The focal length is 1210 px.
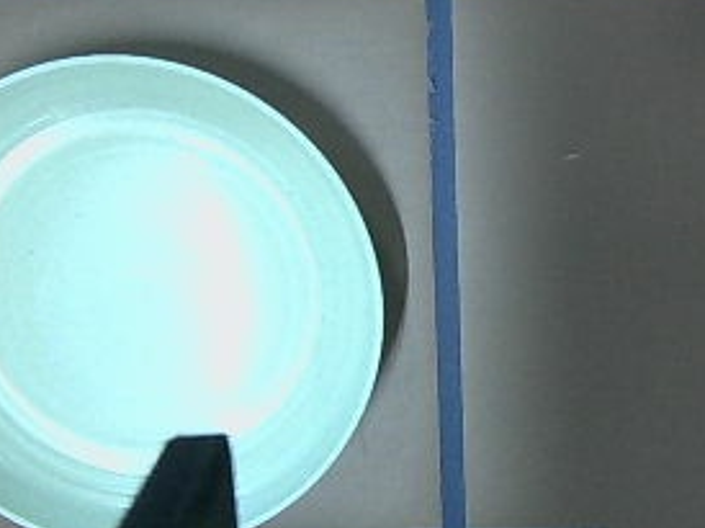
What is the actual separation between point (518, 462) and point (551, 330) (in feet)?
0.192

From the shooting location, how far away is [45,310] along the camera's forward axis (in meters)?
0.501

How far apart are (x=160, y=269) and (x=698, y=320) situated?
215 millimetres

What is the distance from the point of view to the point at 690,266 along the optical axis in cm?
46.7

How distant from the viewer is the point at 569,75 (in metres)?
0.453

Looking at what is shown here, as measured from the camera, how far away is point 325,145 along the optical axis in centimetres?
47.4

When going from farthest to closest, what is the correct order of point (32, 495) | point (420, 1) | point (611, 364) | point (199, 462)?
point (32, 495), point (611, 364), point (420, 1), point (199, 462)

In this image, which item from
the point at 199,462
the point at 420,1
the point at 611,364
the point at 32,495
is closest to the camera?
the point at 199,462

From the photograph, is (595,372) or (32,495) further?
(32,495)

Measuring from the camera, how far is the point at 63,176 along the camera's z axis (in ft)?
1.592

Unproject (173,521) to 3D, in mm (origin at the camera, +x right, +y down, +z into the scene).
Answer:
(-18, 26, 129)

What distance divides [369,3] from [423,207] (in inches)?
3.22

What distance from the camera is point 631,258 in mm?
469

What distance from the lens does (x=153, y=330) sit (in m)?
0.499

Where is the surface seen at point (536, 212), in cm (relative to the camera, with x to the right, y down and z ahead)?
(7.2, -2.0, 47.0)

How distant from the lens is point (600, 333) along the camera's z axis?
0.480 m

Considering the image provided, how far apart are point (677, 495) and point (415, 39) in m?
0.216

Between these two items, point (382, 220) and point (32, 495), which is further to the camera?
point (32, 495)

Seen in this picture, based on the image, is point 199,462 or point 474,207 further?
point 474,207

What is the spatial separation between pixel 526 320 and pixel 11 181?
0.684 ft

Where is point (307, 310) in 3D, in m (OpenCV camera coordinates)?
(-0.017, 0.018, 0.486)

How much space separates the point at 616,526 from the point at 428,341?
112 mm

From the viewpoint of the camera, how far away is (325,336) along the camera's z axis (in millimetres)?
485
